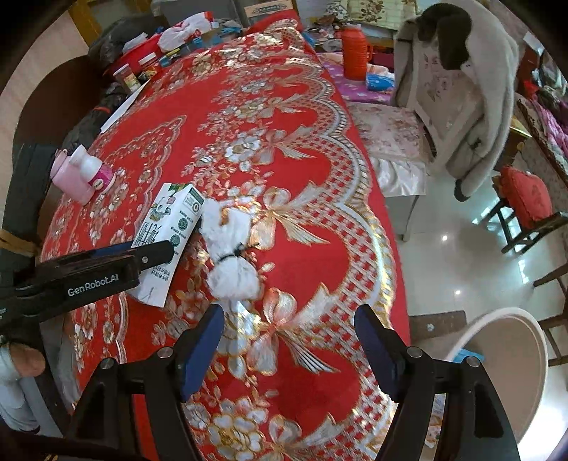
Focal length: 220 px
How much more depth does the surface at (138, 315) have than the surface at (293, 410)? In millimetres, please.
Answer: 54
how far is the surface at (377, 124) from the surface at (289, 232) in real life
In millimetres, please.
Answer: 659
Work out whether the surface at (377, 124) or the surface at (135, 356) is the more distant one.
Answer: surface at (377, 124)
